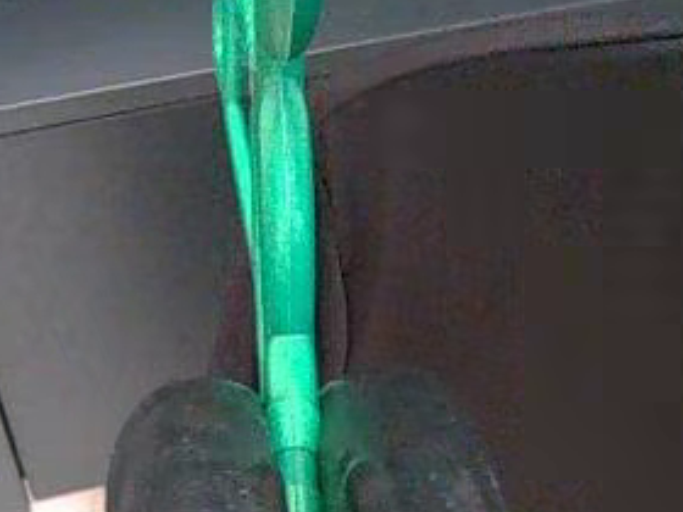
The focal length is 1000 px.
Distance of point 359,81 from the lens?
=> About 0.261 m.
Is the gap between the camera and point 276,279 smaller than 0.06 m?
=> No.
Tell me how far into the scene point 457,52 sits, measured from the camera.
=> About 0.245 m.
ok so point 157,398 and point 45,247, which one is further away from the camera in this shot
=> Point 45,247.
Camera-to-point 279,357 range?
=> About 0.101 m.
